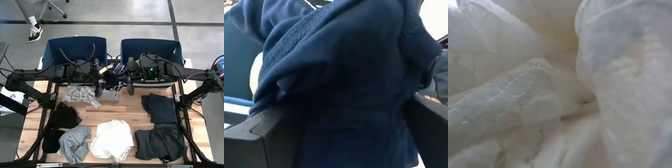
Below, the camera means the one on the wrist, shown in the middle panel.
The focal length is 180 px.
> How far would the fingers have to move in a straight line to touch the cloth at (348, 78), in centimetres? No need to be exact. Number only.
3
